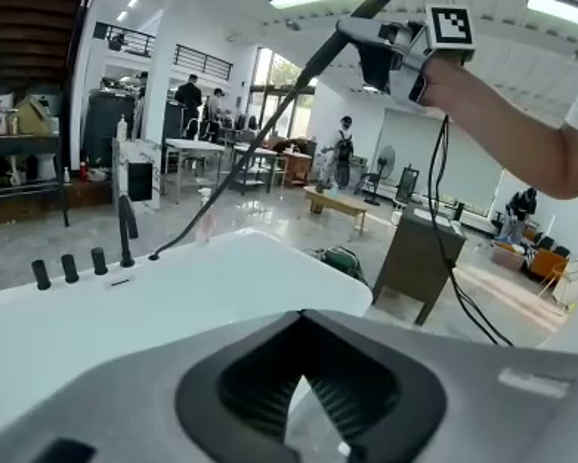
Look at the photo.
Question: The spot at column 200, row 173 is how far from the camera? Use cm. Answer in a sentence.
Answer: The camera is separated from the spot at column 200, row 173 by 346.9 centimeters.

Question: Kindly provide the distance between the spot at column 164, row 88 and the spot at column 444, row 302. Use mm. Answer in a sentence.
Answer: The distance of the spot at column 164, row 88 from the spot at column 444, row 302 is about 3927 millimeters.

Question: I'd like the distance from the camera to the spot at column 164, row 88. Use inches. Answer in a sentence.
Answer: The spot at column 164, row 88 lies at roughly 87.5 inches from the camera.

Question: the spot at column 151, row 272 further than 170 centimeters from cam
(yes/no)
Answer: No.

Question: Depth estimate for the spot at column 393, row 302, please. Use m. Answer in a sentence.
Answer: In camera coordinates, the spot at column 393, row 302 has a depth of 1.815 meters.

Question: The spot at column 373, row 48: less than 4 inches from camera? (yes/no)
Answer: No.

